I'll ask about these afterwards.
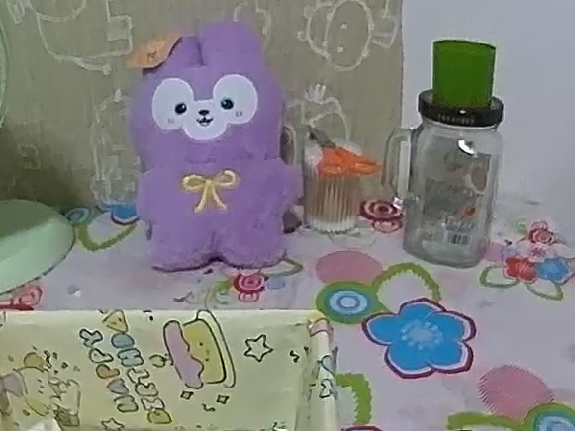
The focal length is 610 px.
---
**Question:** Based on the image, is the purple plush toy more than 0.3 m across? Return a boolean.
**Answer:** false

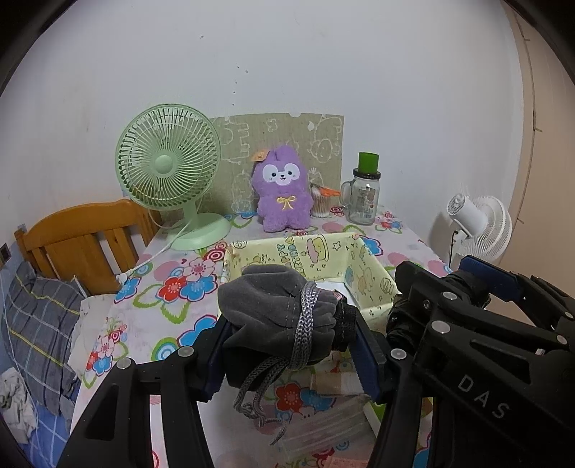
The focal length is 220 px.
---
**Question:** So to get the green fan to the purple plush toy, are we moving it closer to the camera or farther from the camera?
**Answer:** farther

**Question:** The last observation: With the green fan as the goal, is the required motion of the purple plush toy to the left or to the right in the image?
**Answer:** left

